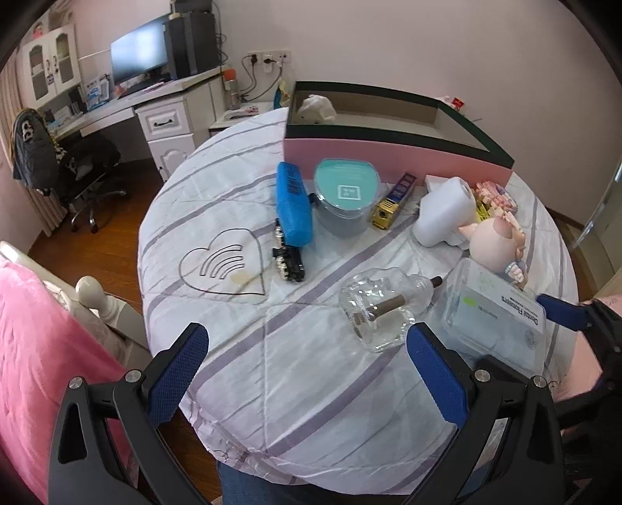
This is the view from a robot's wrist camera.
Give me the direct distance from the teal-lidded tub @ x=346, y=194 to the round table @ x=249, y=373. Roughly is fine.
approx 134 mm
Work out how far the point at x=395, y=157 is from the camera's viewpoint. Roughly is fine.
Approximately 211 mm.
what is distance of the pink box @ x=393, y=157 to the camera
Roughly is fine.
It's 211 mm away.
